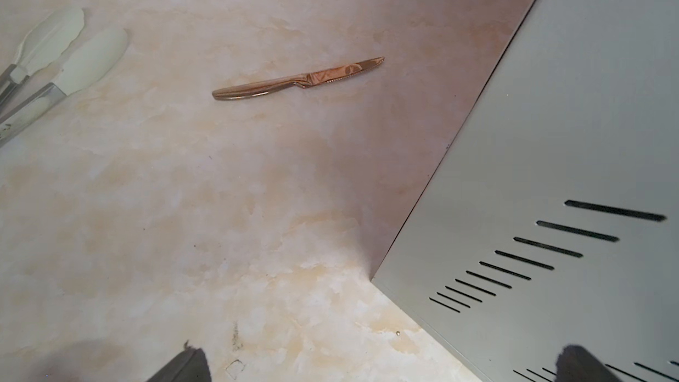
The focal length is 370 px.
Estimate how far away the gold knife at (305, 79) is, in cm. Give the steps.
True span ~ 20.4 cm
Edge pixels: (214, 97), (378, 65)
Span in pixels = sqrt((378 - 214)**2 + (97 - 65)**2) = 167 px
Depth = focal length * true span / span in pixels = 370 * 20.4 / 167 = 45.2 cm
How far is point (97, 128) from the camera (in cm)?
38.7
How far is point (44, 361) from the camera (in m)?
0.292
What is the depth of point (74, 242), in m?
0.334
